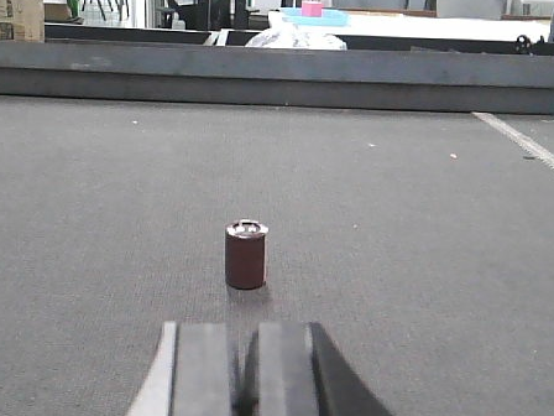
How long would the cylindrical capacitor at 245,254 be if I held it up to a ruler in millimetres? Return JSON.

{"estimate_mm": 50}

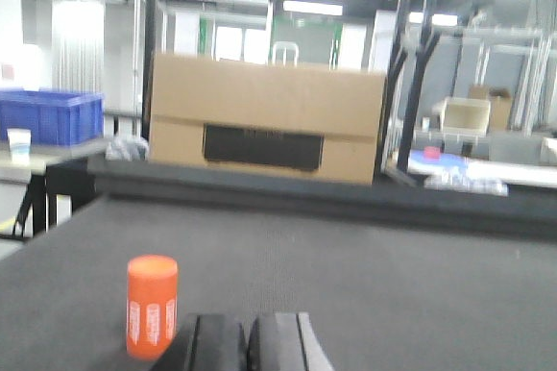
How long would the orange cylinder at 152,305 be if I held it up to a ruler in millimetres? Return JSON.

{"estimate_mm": 93}

